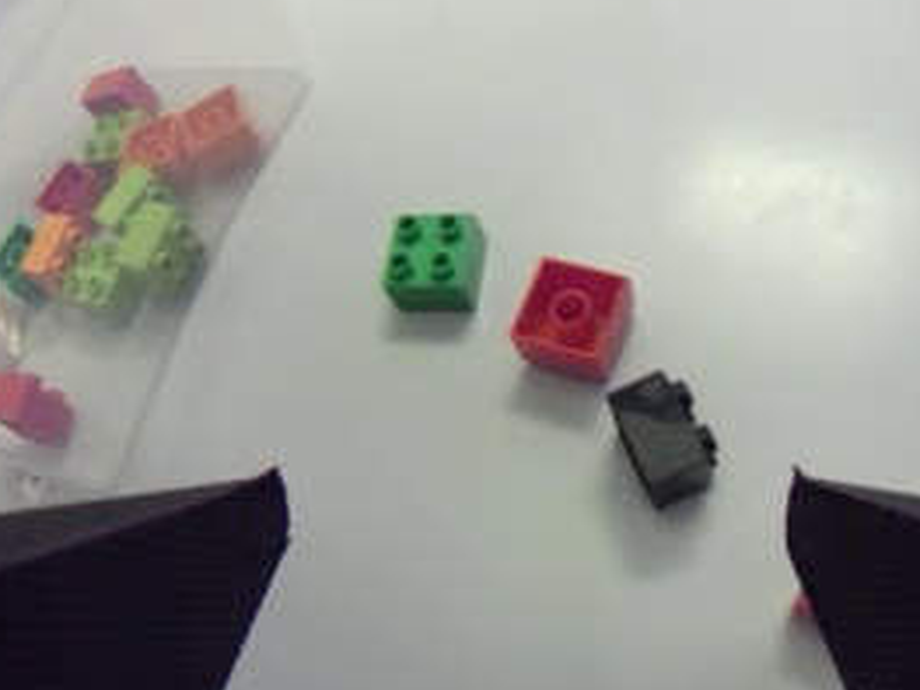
1.7 centimetres of clearance, enough for the green brick seen at (435, 264)?
A) No
B) Yes
A
Checking: how far is the green brick seen at (435, 264) from my camera right now?
A) 14 centimetres
B) 28 centimetres
B
